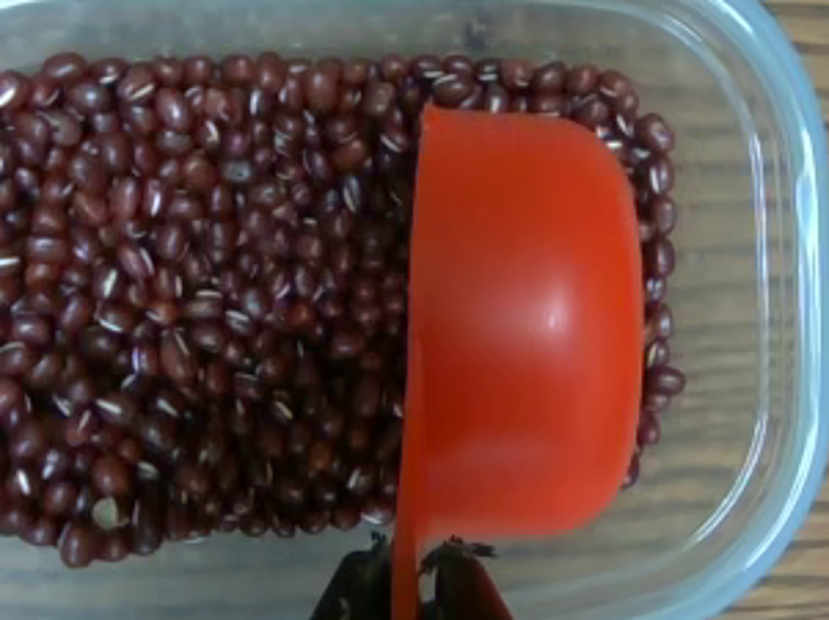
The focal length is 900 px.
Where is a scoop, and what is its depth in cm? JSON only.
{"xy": [524, 387], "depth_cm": 11.1}
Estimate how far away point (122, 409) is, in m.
0.157
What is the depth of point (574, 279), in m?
0.114
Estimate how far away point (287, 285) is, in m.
0.164
